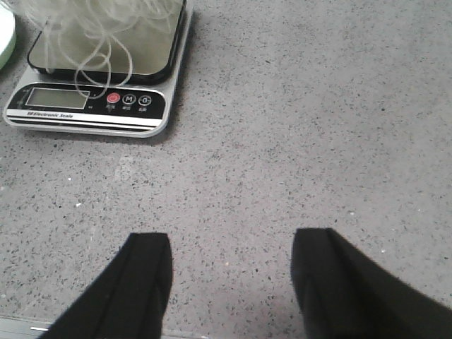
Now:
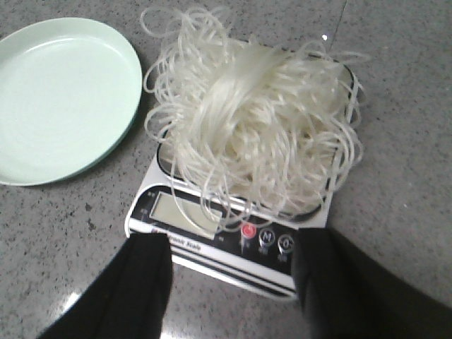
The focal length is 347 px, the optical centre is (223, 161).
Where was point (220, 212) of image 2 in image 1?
[89, 91]
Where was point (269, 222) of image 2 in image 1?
[130, 90]
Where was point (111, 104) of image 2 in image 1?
out of view
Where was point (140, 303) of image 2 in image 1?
on the gripper
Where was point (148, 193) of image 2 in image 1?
[23, 90]
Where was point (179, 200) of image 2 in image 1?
[52, 90]
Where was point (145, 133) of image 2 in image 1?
[22, 64]
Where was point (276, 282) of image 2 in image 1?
[138, 124]
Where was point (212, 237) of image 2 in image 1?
[82, 108]
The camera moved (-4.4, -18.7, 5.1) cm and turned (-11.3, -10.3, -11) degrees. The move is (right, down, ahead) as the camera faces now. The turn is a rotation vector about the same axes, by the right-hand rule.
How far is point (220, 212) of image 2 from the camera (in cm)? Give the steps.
Same point in image 1: (89, 91)
Lens distortion: small
With the camera's turn undone = (89, 91) rotated by (11.3, 10.3, 11) degrees = (172, 2)
Parallax in y = 2 − 212 = -210 px
Pixels from centre = 2 − 161 = -159 px
Depth = (focal length × move down − pixels from centre × move ahead) ÷ parallax = (347 × (-18.7) − (-159) × 5.1) ÷ (-210) = (-6488.9 − (-810.9)) ÷ (-210) = -5678 ÷ (-210) = 27.0 cm
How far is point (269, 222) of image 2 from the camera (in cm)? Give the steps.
Same point in image 1: (130, 90)
Lens distortion: small
With the camera's turn undone = (130, 90) rotated by (11.3, 10.3, 11) degrees = (213, 7)
Parallax in y = 7 − 222 = -215 px
Pixels from centre = 7 − 161 = -154 px
Depth = (focal length × move down − pixels from centre × move ahead) ÷ parallax = (347 × (-18.7) − (-154) × 5.1) ÷ (-215) = (-6488.9 − (-785.4)) ÷ (-215) = -5703.5 ÷ (-215) = 26.5 cm
